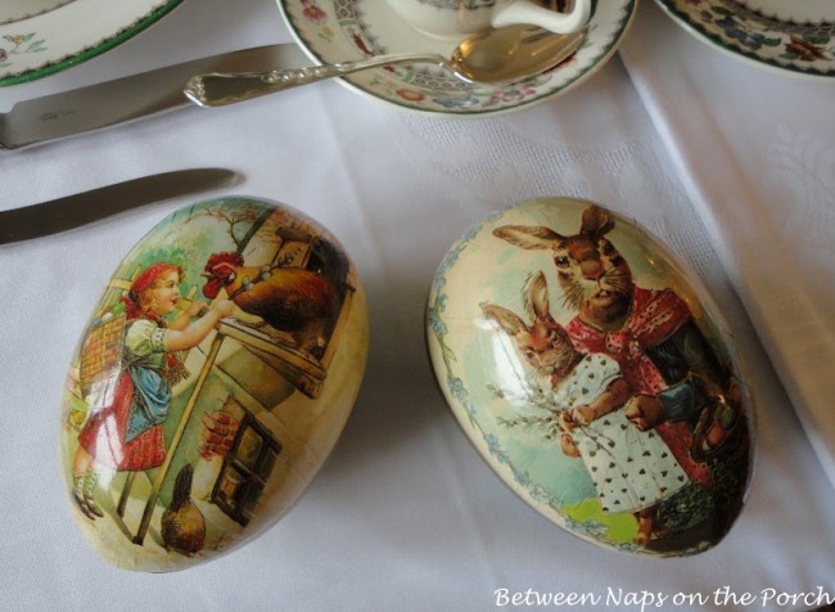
Does the decorated egg with rabbit illustration at <594, 376> stretch wider than 18 cm? Answer yes or no. no
Does the paper mache easter egg at <211, 382> stretch wider than 12 cm? Answer yes or no. no
Pick the larger object: the paper mache easter egg at <211, 382> or the silver spoon. the silver spoon
How long is the decorated egg with rabbit illustration at <594, 376>, as best you can tell? roughly 11 cm
Of the silver spoon and the paper mache easter egg at <211, 382>, which sits deeper in the scene? the silver spoon
